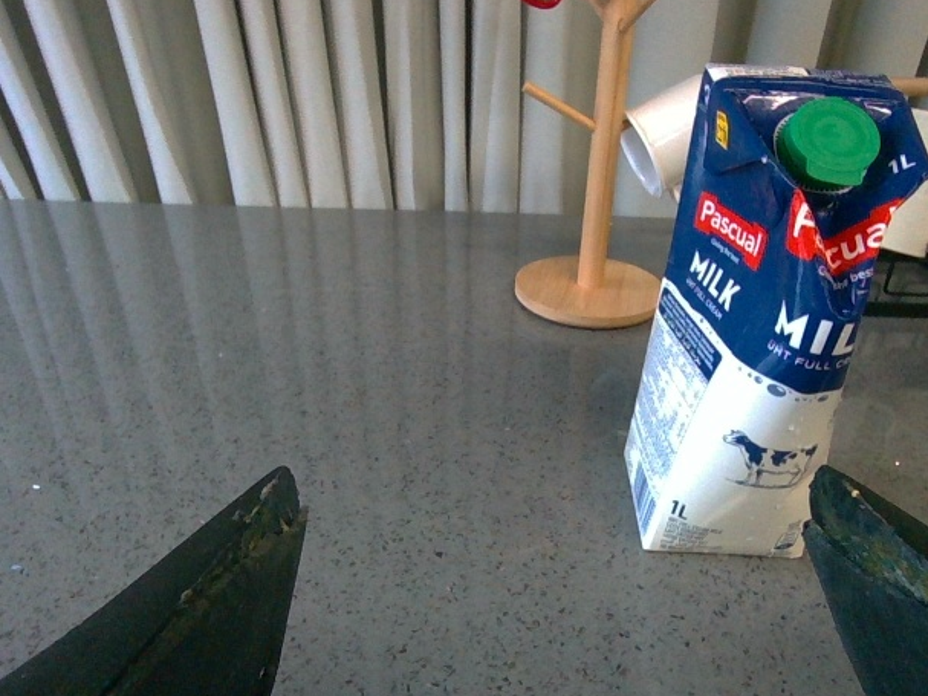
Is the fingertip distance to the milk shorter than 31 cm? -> yes
